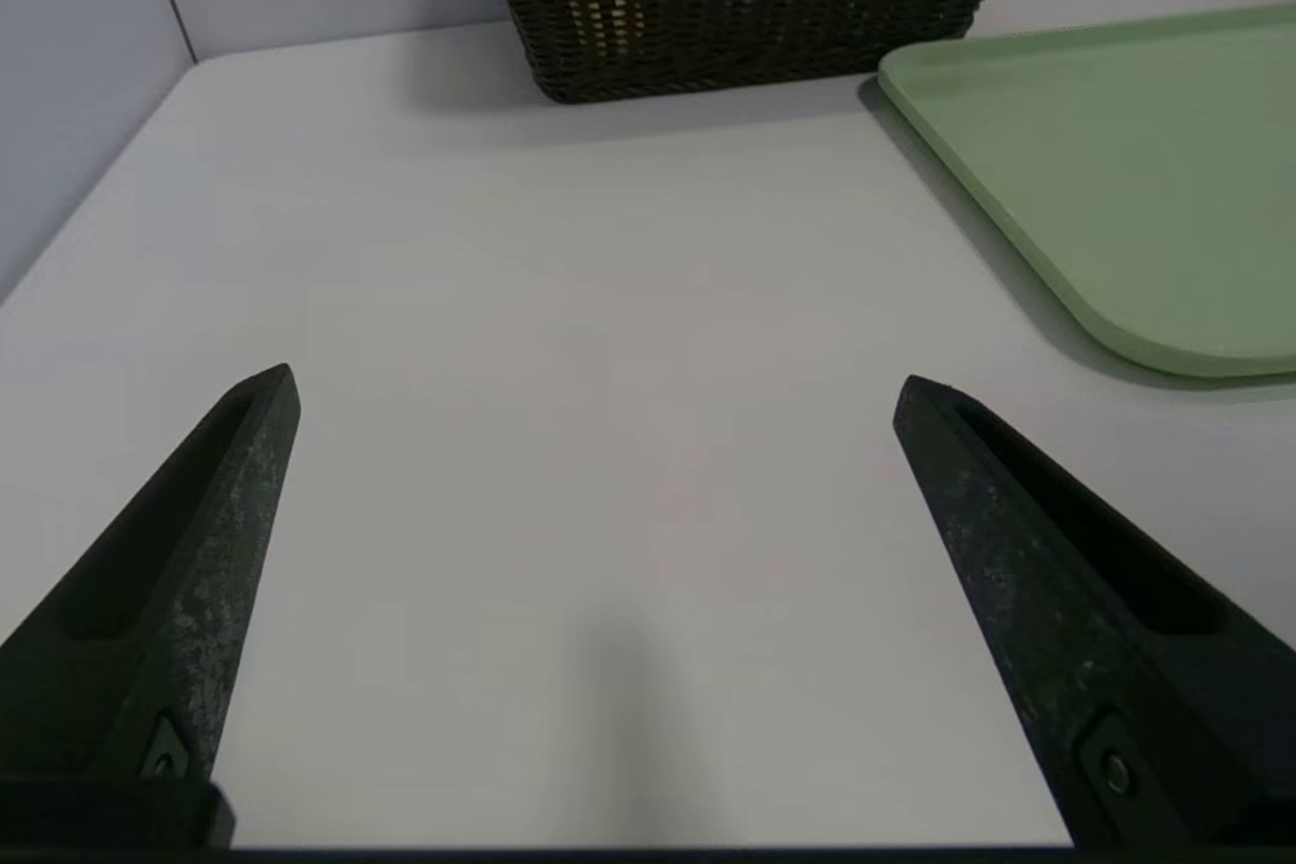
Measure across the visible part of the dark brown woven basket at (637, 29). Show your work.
True size: about 23.9 cm
Edge pixels: (520, 33), (963, 33)
Apparent size = 963 - 520 = 443 px
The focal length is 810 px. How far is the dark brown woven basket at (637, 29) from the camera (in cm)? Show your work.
Depth = focal length * true size / apparent size = 810 * 23.9 / 443 = 43.7 cm
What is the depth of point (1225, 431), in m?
0.23
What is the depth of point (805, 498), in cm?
23.1
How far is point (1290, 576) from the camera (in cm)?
19.7
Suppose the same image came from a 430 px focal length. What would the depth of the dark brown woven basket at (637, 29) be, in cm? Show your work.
Depth = focal length * true size / apparent size = 430 * 23.9 / 443 = 23.2 cm
